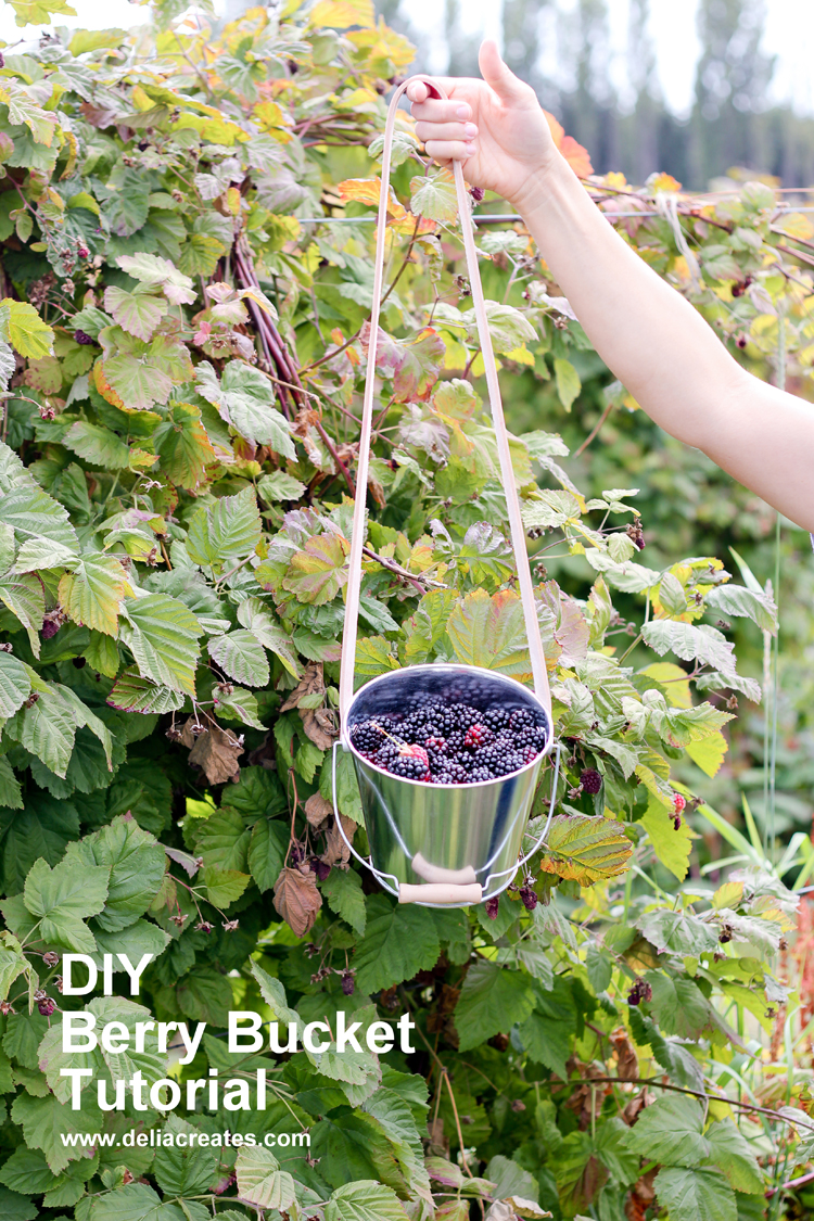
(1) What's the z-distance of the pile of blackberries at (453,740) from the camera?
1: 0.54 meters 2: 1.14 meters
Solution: 2: 1.14 meters
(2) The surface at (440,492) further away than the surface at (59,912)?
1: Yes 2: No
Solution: 1: Yes
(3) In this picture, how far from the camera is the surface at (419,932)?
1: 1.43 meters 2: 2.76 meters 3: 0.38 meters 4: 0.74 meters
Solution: 1: 1.43 meters
